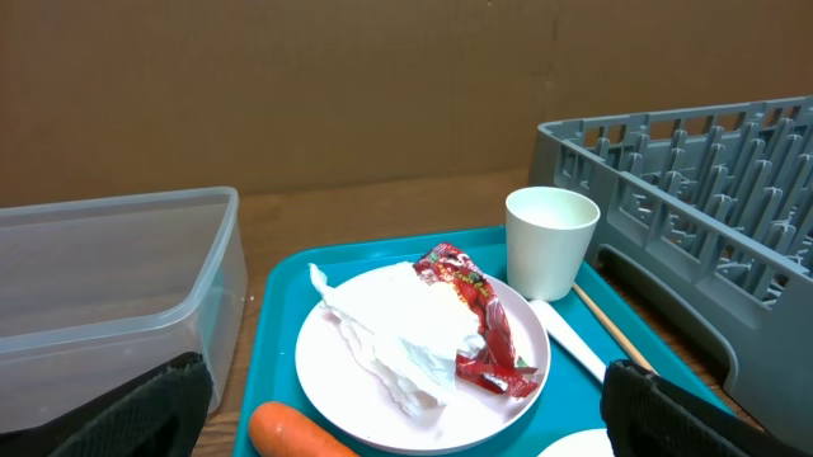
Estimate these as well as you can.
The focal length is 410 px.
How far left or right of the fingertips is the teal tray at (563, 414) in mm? right: 104 mm
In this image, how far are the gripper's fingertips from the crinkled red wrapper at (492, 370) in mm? approx. 196 mm
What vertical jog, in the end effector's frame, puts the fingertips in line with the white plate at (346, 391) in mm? down: 156 mm
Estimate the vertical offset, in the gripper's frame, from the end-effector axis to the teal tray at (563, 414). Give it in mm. down: 156 mm
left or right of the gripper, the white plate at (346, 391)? left
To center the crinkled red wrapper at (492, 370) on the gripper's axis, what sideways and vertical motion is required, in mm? right: 57 mm, down: 131 mm
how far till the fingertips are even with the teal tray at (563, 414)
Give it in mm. approx. 119 mm
